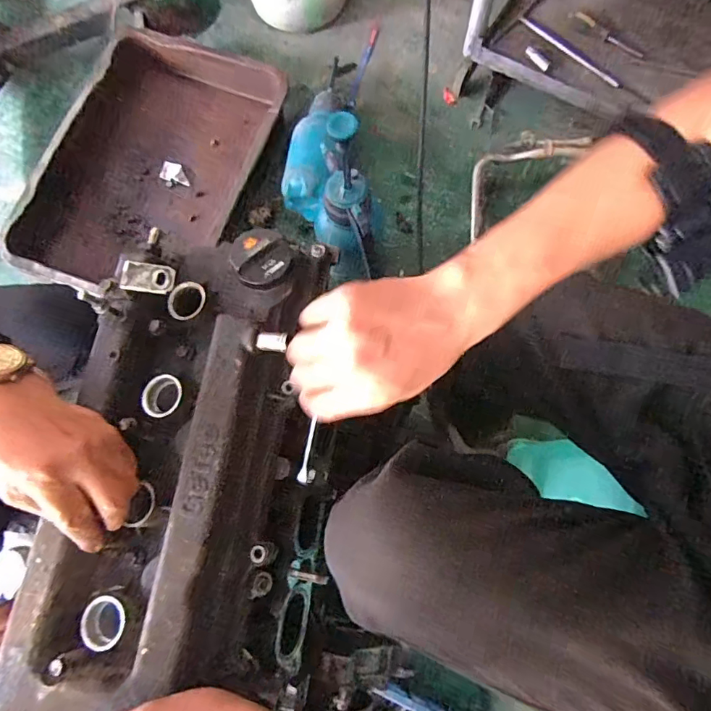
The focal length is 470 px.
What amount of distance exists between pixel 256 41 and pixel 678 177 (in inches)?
49.19

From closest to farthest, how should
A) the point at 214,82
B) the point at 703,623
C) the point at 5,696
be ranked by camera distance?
the point at 703,623 → the point at 5,696 → the point at 214,82

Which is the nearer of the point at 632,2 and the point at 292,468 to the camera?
the point at 292,468

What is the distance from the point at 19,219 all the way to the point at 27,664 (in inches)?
37.37

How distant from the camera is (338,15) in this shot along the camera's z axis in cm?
120.5

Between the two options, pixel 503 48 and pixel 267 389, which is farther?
pixel 503 48

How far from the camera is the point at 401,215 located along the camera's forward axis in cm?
109.4

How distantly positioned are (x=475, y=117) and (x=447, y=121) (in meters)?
0.07

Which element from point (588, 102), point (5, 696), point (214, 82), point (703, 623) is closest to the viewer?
point (703, 623)

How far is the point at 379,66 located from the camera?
1184 mm

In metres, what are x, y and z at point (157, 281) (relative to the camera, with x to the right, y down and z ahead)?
(-0.161, -0.060, 0.392)

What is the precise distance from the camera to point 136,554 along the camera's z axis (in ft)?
1.24

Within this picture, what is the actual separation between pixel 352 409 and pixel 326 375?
0.03m

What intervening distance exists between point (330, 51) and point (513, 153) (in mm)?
557

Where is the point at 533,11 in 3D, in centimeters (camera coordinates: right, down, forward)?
(42.5, -81.5, 113.4)

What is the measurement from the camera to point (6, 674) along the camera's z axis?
34.0cm

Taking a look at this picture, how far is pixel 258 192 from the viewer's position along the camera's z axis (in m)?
1.09

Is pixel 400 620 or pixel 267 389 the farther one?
pixel 267 389

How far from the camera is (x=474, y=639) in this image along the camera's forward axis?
0.956ft

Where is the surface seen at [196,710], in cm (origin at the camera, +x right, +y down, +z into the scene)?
(-10.4, 23.2, 30.5)

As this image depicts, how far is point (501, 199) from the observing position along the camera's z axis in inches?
43.86

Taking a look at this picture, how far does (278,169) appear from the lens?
3.712 ft

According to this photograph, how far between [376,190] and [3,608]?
3.205 feet
